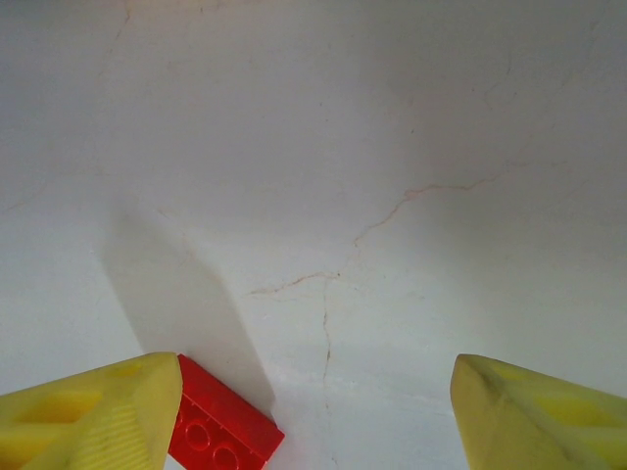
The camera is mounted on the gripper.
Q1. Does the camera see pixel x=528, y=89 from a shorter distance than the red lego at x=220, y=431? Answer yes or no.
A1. yes

